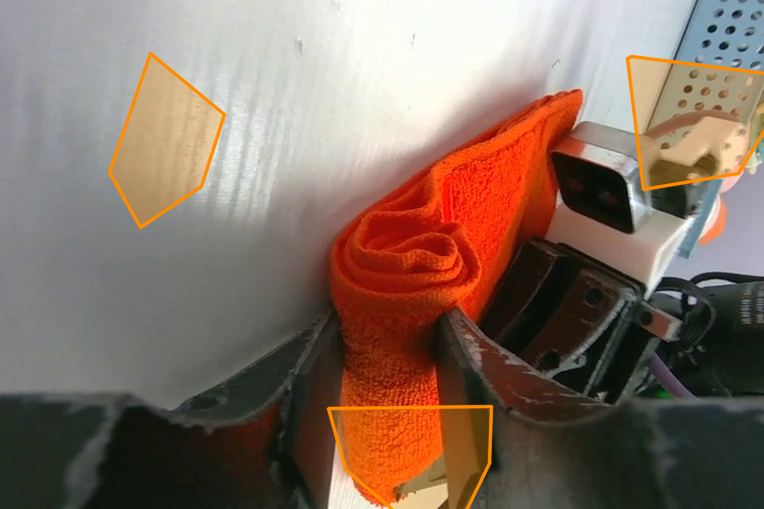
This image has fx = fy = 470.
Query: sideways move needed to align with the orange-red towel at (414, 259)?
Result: My estimate is 0.3 inches to the right.
